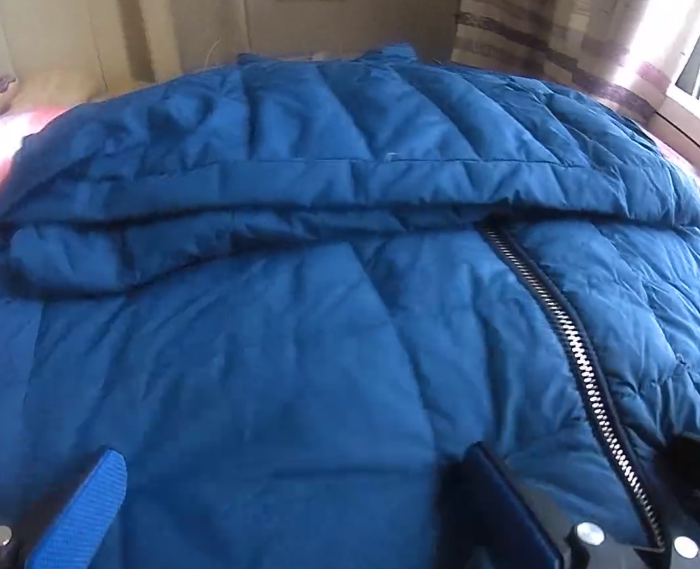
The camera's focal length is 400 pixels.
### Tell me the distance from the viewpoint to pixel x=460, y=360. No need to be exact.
Approx. 126 millimetres.

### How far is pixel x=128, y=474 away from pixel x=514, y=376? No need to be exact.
Approx. 123 millimetres.

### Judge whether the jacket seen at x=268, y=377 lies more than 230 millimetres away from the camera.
No.

